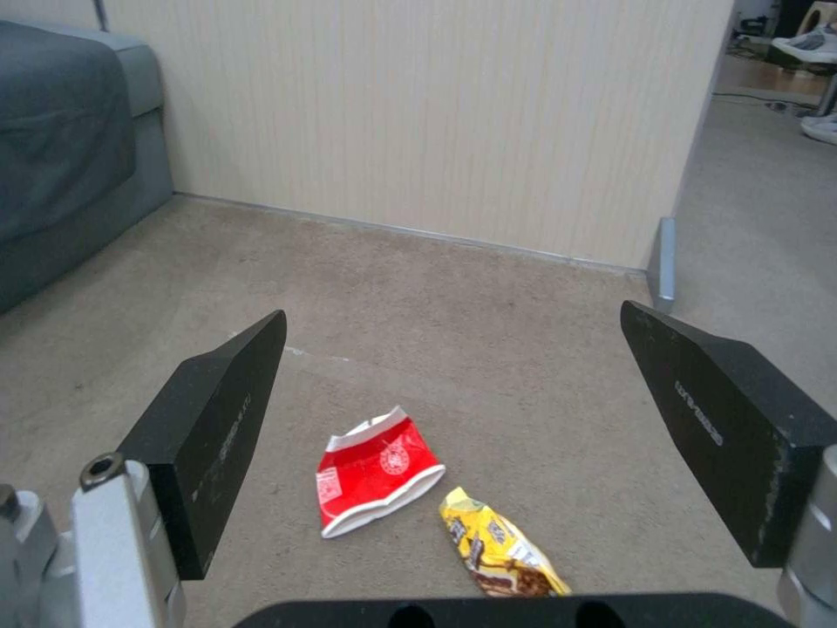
what length is the red packet
(in cm)
=> 15.6 cm.
what depth is the red packet at
(in cm)
=> 57.1 cm.
